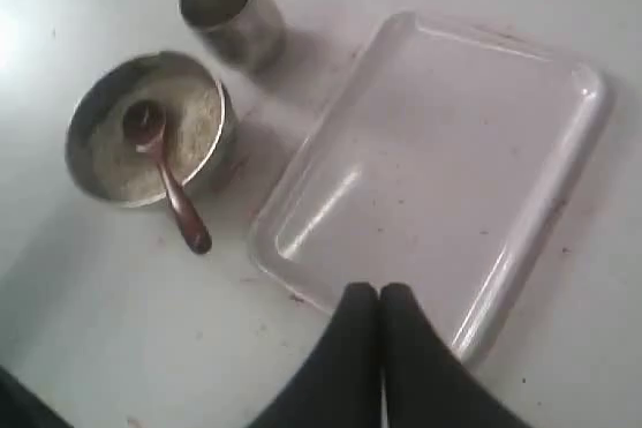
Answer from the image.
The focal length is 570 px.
### Mirror this picture across its vertical midline: is the white tray at pixel (x=427, y=185) now left or right of centre? Answer in JSON.
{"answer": "left"}

### Which vertical edge of the picture, right or left, is furthest from the white tray at pixel (x=427, y=185)? Answer in JSON.
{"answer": "left"}

